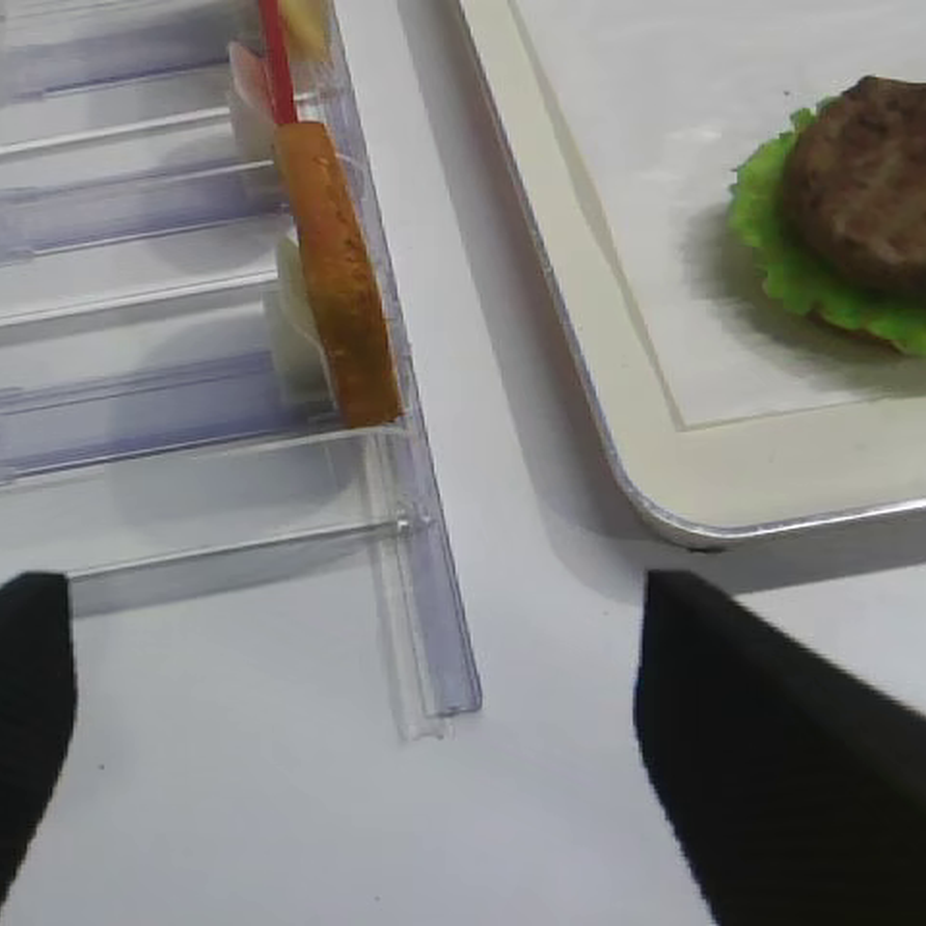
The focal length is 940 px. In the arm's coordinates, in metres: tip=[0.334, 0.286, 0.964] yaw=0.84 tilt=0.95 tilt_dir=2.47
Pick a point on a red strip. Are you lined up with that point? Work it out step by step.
Red strip: pixel (284, 105)
Where the gripper would land, going straight down: (401, 846)
Error right in the image ~ -0.034 m
Error up in the image ~ 0.251 m
Image right, in the arm's axes = (cos(yaw), sin(yaw)) = (cos(0.84), sin(0.84)) = (0.667, 0.745)
Image up, in the arm's axes = (-sin(yaw), cos(yaw)) = (-0.745, 0.667)
Move = error right * image right + error up * image up = -0.034 * (0.667, 0.745) + 0.251 * (-0.745, 0.667) = (-0.210, 0.142) m
New position = tip + move = (0.334, 0.286) + (-0.210, 0.142) = (0.124, 0.428) m
Distance to move = sqrt((-0.210)**2 + 0.142**2) = 0.254 m
Lined up (within 0.02 m)? 0.254 >= 0.02, so no
